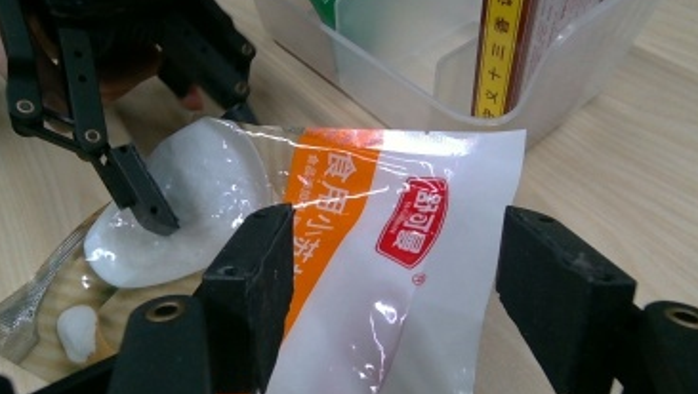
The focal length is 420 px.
Query: How much distance separates the camera from the surface at 60,288, in centimetres?
Result: That's 20.1 cm.
Query: the surface at 258,103 further from lens than the bin wall @ 565,73
Reply YES or NO.
Result: YES
Query: Kindly provide the distance between the bin wall @ 565,73 and the surface at 100,75. [centimetres]
Result: That's roughly 21.8 cm.
Query: What's the distance from my viewpoint to the surface at 100,75, in centimetres?
Result: It's roughly 19.9 cm from the lens.
